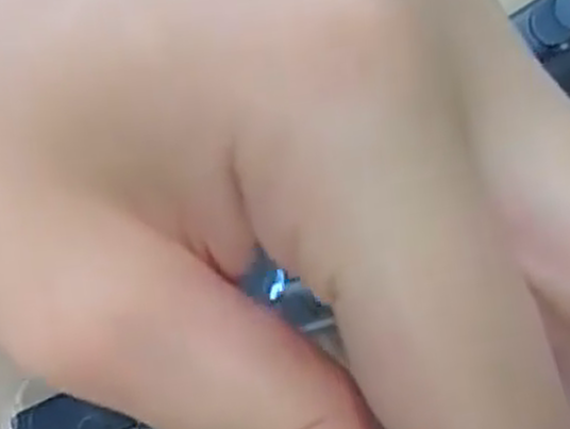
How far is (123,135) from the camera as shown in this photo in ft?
0.24

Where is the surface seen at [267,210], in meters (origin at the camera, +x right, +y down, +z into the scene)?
(-0.001, 0.000, 0.073)

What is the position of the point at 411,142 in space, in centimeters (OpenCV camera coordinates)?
(1.0, -0.6, 6.9)

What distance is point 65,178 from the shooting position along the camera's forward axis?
0.252 feet

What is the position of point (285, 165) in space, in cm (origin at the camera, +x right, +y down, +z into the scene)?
(0.0, -0.4, 7.0)

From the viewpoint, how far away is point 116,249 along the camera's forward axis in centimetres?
7.9

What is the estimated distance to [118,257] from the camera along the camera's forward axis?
80 mm

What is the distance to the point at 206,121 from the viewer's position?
7.1 cm

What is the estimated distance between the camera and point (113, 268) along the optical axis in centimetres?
8.0

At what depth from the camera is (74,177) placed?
3.03 inches

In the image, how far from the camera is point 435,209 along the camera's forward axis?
69 millimetres

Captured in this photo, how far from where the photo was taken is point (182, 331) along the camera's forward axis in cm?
8.3
